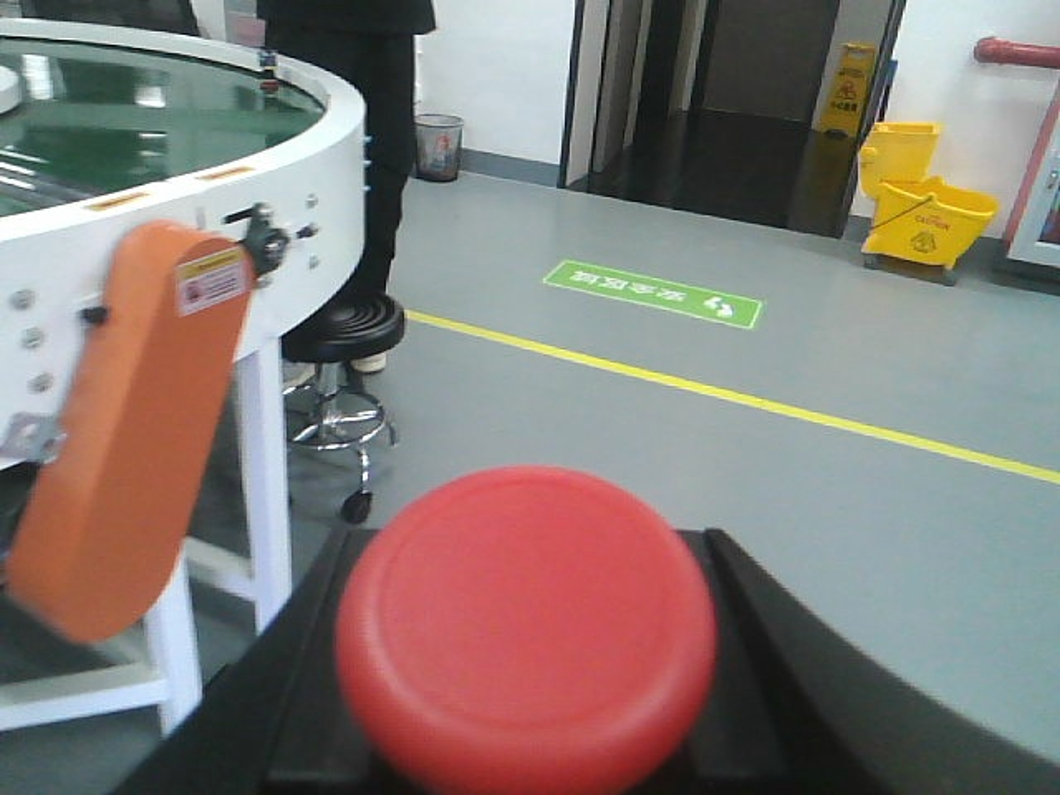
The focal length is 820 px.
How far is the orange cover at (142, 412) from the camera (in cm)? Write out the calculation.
Actual size ~ 42.5 cm
Edges: (65, 635), (206, 232)
Apparent size = sqrt((206 - 65)**2 + (635 - 232)**2) = 427 px
Depth = focal length * actual size / apparent size = 820 * 42.5 / 427 = 81.6 cm
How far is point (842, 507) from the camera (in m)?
1.876
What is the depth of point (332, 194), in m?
1.194
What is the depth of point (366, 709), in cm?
7.4
